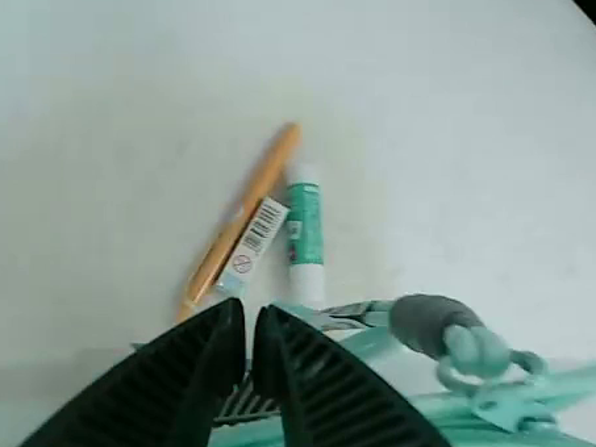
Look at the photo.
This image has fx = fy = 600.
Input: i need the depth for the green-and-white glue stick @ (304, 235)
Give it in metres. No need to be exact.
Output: Roughly 0.34 metres.
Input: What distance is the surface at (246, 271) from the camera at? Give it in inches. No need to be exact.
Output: Roughly 13 inches.
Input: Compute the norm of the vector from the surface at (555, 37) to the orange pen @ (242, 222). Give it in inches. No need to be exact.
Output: Roughly 10 inches.
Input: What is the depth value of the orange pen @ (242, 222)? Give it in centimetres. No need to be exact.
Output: Roughly 34 centimetres.
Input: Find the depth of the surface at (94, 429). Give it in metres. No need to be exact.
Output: Roughly 0.09 metres.
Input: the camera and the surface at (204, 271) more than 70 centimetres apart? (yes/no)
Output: No.
